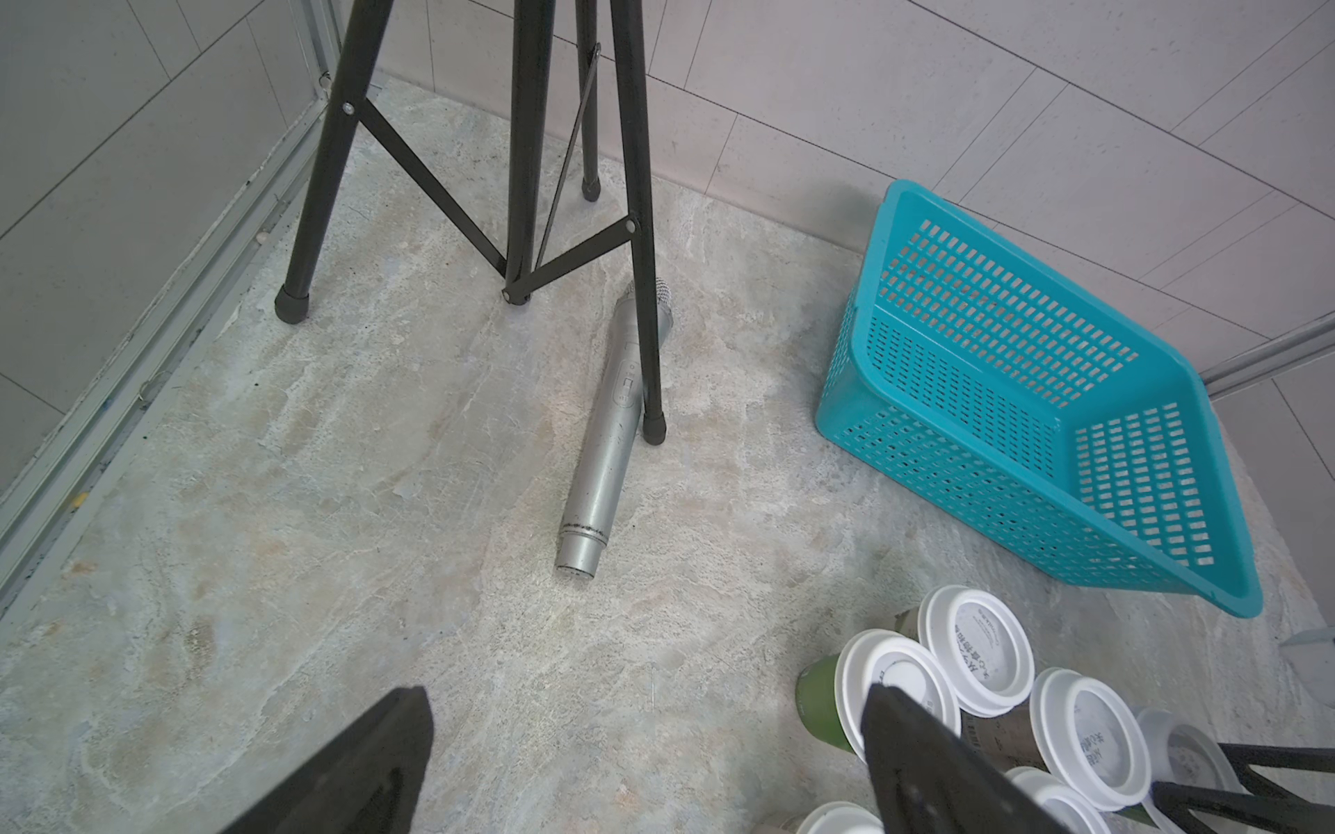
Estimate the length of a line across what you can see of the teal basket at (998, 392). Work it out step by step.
Actual span ≈ 24.4 cm
Edges: (990, 537), (1125, 317)
Apparent span = sqrt((1125 - 990)^2 + (537 - 317)^2) = 258 px
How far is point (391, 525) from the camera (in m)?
0.287
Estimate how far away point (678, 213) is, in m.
0.487
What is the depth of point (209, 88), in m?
0.359
